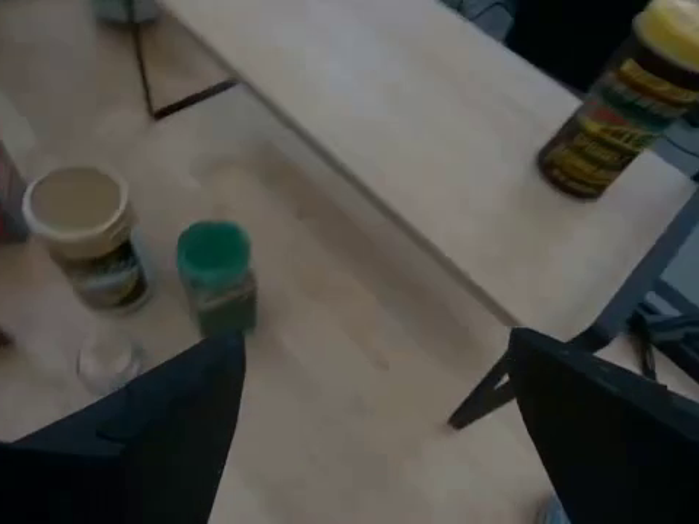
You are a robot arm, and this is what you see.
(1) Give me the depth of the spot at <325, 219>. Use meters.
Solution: 0.445
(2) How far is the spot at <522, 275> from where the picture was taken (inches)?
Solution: 10.3
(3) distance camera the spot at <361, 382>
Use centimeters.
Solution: 37.0
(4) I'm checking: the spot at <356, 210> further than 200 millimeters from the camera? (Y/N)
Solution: Y
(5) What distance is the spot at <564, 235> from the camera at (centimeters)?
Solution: 28.2
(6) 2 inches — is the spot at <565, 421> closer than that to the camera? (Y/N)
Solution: N
